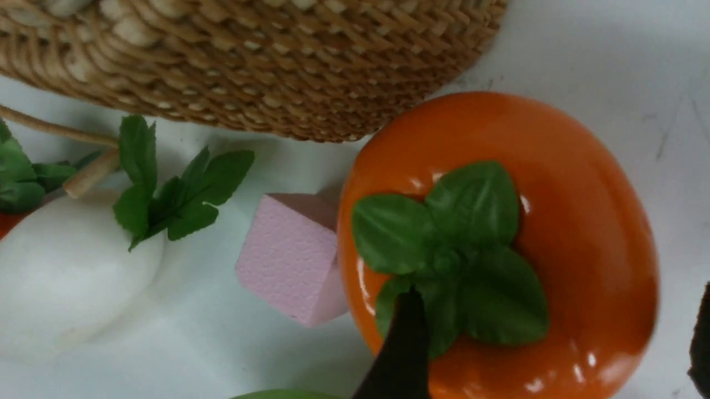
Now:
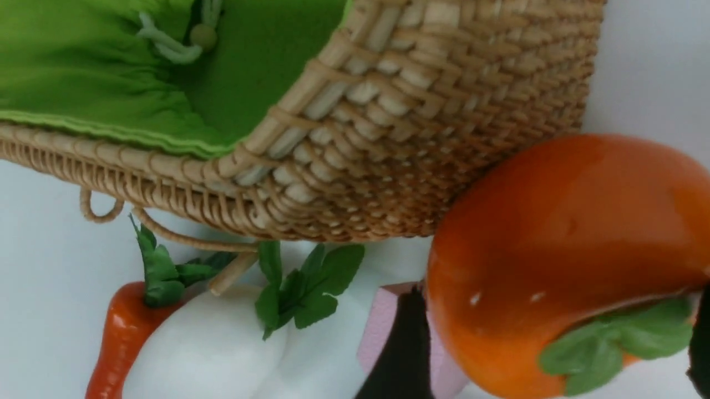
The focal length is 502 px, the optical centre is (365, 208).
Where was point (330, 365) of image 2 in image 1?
[213, 283]
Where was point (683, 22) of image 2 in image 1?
out of view
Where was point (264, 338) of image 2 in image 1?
[129, 249]
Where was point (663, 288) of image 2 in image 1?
moved
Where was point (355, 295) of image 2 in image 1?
[243, 208]
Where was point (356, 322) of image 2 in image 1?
[243, 238]
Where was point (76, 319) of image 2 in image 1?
out of view
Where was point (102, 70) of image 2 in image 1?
out of view
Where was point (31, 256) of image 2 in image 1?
out of view
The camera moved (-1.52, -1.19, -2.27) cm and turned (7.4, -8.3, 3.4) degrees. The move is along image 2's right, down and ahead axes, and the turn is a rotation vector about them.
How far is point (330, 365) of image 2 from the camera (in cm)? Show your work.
Match in image 1: (213, 283)
Lens distortion: small
Corrected for the turn = (213, 283) rotated by (-7.4, 8.3, -3.4) degrees = (293, 354)
Parallax in x = 293 - 330 = -37 px
Pixels from centre = 293 - 365 = -72 px
Depth = (focal length × move right - pixels from centre × move ahead) / parallax = (502 × (-1.52) - (-72) × (-2.27)) / (-37) = (-763.04 - 163.44) / (-37) = -926.48 / (-37) = 25.0 cm
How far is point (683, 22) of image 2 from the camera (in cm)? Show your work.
Match in image 1: out of view, so can't triangulate
Depth by eye ≈ 17.4 cm
